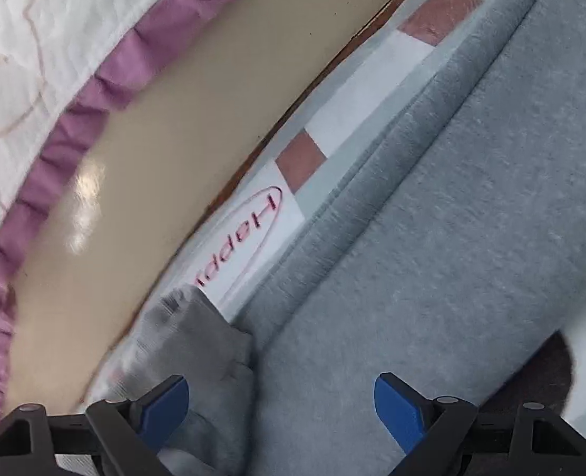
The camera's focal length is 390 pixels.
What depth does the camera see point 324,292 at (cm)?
Approximately 25.8 cm.
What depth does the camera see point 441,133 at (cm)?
Approximately 23.4 cm.
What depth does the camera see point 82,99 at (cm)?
Approximately 31.4 cm.
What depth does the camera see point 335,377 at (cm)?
Approximately 22.4 cm.
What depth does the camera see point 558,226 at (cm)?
Approximately 15.8 cm.
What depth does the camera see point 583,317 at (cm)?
Approximately 13.5 cm.
